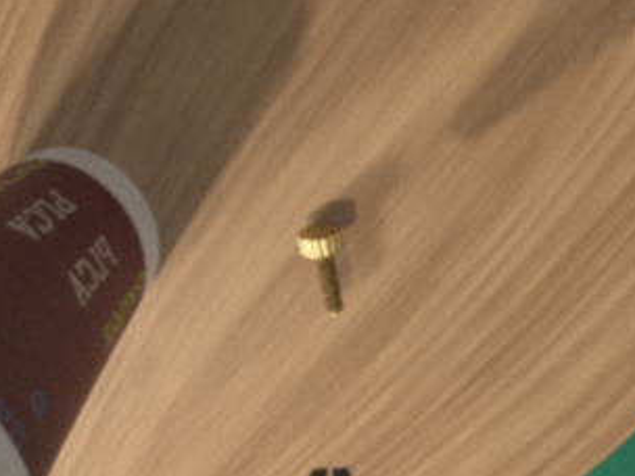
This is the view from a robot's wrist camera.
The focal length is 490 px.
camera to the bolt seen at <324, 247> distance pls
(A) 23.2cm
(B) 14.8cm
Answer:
(B) 14.8cm
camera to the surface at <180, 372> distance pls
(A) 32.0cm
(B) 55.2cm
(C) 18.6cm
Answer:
(C) 18.6cm
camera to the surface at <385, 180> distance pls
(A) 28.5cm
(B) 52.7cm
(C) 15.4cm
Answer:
(C) 15.4cm
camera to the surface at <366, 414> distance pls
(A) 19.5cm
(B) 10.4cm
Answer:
(A) 19.5cm
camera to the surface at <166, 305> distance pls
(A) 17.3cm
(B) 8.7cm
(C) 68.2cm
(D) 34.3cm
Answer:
(A) 17.3cm
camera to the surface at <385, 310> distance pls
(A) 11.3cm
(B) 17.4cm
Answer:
(B) 17.4cm
